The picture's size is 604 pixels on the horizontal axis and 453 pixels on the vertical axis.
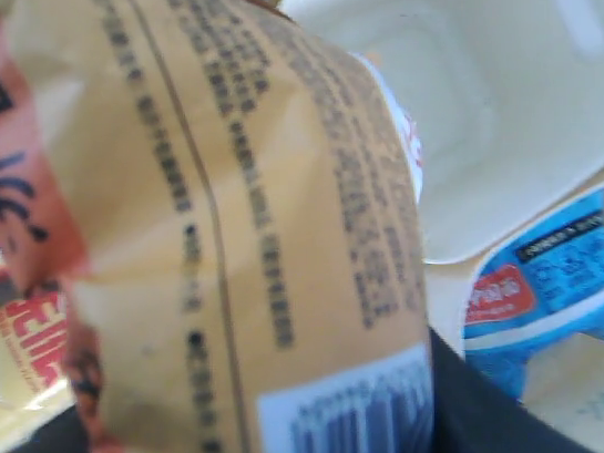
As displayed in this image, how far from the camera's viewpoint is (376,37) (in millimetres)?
425

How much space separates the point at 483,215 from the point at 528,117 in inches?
4.99

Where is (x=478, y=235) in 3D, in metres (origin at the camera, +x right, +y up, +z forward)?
(0.093, -0.005, 0.291)

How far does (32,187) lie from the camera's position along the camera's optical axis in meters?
0.055

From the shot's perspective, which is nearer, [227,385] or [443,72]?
[227,385]

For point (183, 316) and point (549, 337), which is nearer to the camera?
point (183, 316)

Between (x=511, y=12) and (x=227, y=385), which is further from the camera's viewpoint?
(x=511, y=12)

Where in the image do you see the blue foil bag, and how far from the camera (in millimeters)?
(551, 278), 382 millimeters

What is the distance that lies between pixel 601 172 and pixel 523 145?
7.0 cm

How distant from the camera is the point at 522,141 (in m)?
0.387

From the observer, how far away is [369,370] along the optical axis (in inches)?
2.51

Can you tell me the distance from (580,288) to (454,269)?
13.7 cm

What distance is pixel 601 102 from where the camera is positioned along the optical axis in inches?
13.70

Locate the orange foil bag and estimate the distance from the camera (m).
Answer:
(227, 223), 0.057 m

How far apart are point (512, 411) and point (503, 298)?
0.346 metres

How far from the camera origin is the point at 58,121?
5.4cm

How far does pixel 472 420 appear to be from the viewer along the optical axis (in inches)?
2.61

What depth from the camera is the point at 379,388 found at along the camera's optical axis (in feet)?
0.212

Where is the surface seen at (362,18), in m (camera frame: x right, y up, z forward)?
(0.046, 0.157, 0.404)
